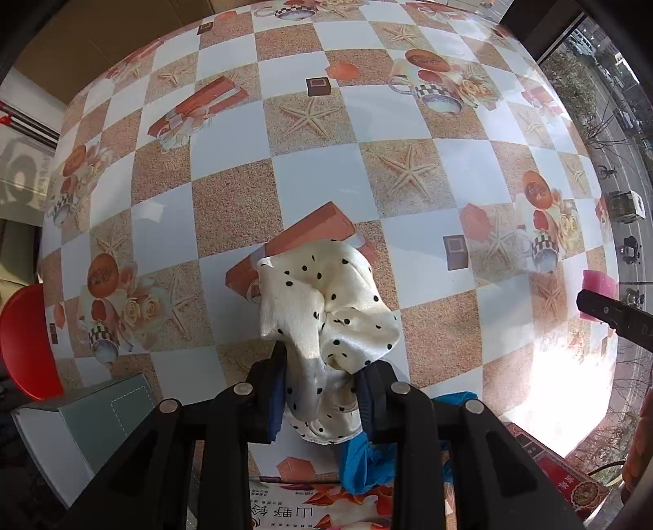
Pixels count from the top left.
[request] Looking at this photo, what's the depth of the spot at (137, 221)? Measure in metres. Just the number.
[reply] 0.168
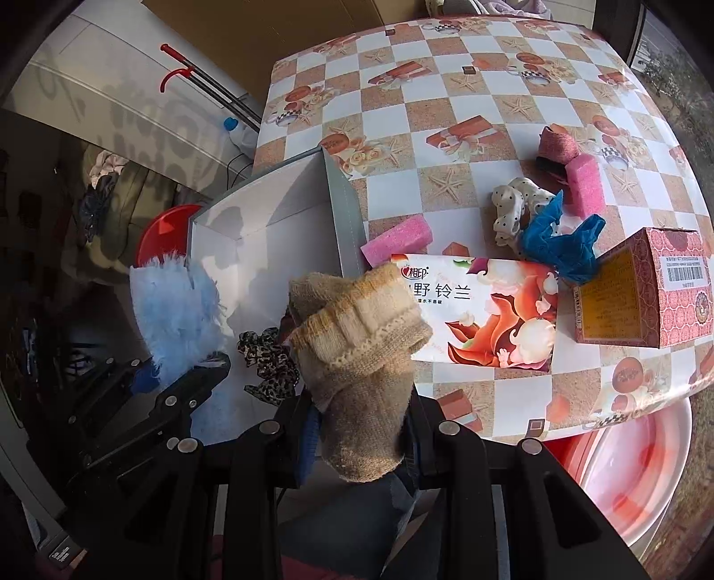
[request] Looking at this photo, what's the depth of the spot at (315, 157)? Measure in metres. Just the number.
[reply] 0.255
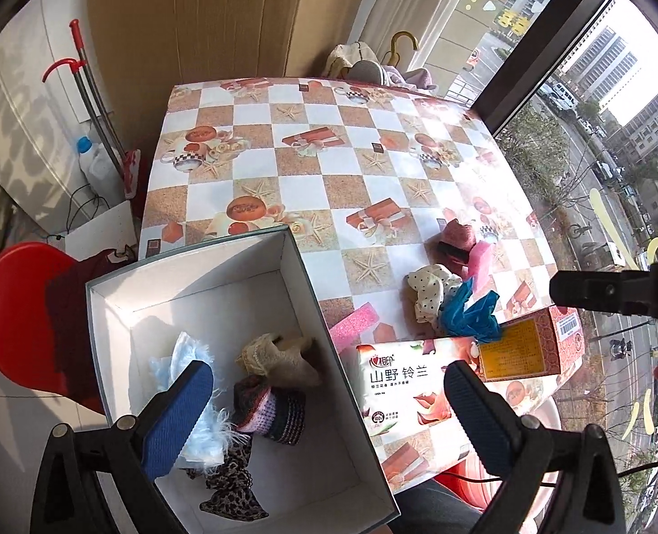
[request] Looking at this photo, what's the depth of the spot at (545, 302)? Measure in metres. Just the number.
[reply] 0.433
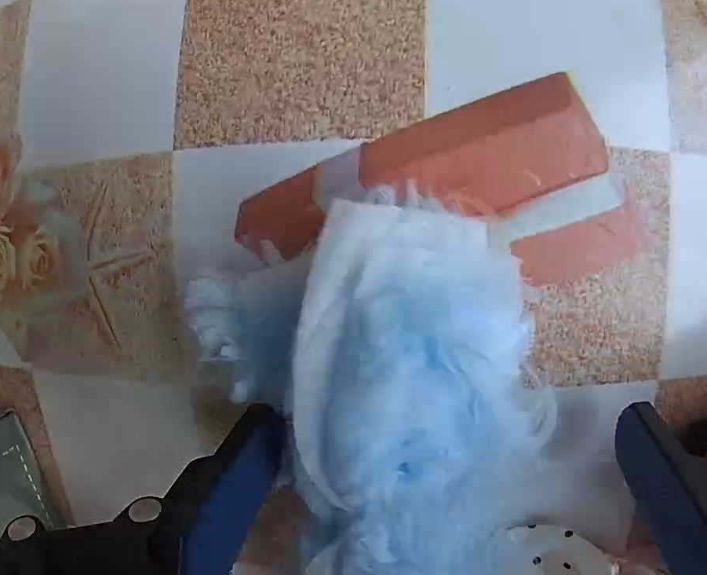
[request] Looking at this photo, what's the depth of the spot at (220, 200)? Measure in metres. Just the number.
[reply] 0.120
